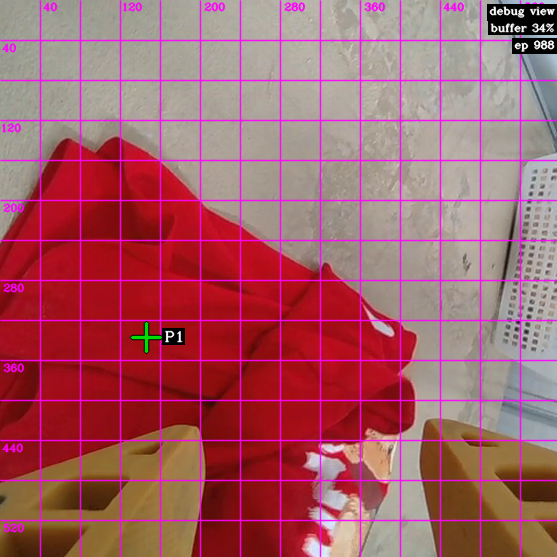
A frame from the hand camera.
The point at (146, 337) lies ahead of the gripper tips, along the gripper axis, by 10.8 cm.
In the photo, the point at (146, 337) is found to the left of the gripper.
